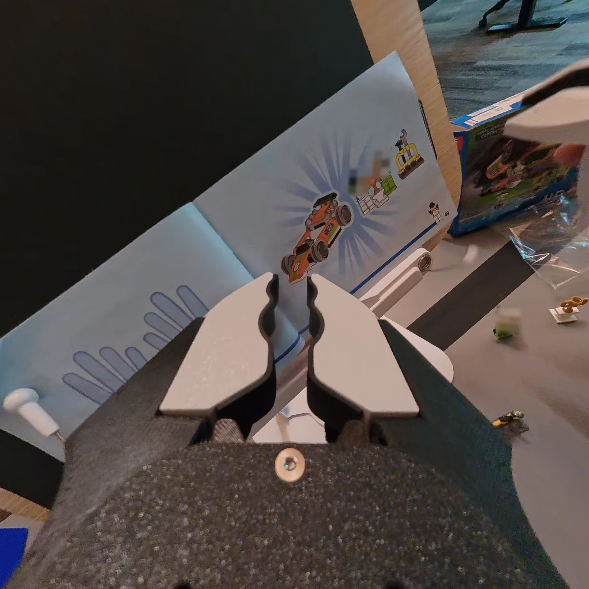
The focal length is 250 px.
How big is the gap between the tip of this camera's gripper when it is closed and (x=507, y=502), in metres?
0.116

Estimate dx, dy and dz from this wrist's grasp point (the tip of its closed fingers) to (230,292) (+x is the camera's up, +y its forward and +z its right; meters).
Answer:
(-0.008, -0.013, -0.033)

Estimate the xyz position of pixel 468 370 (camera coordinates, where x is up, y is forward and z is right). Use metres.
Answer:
(-0.082, 0.268, 0.188)

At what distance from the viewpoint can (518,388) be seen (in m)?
0.244

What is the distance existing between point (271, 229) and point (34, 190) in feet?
0.321

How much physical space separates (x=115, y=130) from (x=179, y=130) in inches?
0.97

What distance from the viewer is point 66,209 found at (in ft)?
0.338

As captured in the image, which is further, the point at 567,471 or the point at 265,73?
the point at 567,471

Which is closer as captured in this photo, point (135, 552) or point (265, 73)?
point (135, 552)

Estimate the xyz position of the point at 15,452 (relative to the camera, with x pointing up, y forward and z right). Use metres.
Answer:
(-0.077, 0.120, -0.136)

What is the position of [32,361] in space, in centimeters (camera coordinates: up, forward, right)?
(-3.0, 11.1, -11.8)

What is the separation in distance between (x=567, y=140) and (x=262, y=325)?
0.166 m

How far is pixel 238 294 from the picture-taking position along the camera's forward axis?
108 millimetres

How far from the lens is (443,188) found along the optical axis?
16.6cm

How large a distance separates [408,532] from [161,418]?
0.056m

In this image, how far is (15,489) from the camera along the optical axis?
0.125m

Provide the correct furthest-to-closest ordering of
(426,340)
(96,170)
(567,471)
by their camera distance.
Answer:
(426,340) > (567,471) > (96,170)

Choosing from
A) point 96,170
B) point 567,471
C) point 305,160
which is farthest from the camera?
point 567,471

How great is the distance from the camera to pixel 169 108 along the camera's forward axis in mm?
107

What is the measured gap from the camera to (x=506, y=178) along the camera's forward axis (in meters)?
0.300

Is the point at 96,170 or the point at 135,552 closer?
the point at 135,552

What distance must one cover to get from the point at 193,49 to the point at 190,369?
132mm

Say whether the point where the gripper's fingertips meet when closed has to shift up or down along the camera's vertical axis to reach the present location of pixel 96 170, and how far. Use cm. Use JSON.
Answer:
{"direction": "up", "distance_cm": 4.3}

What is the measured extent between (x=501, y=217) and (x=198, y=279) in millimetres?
407

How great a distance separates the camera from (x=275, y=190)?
13.1 centimetres

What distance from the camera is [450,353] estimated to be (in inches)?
11.12

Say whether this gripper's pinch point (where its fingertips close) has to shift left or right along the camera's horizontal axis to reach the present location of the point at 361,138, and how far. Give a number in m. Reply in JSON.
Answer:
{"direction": "right", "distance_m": 0.039}
